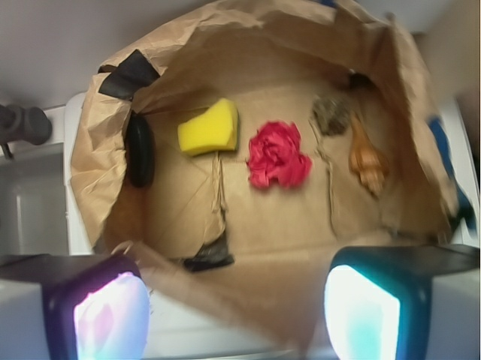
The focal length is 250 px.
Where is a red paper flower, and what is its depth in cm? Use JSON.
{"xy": [276, 159], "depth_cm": 21.8}
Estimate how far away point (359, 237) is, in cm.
23.8
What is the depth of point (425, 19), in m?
0.22
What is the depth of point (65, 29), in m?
0.20
